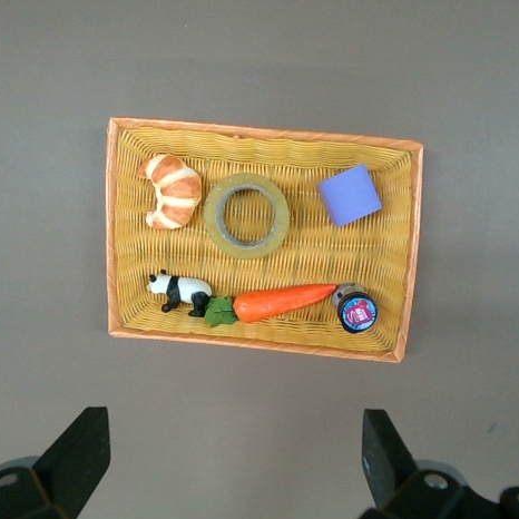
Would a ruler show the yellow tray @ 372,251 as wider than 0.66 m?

No

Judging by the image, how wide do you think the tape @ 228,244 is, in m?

~0.111 m

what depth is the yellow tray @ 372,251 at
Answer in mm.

~604 mm

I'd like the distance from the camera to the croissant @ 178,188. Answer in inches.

~22.1 in

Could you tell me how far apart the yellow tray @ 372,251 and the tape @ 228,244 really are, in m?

~0.201 m

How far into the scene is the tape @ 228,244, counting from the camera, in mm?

~574 mm

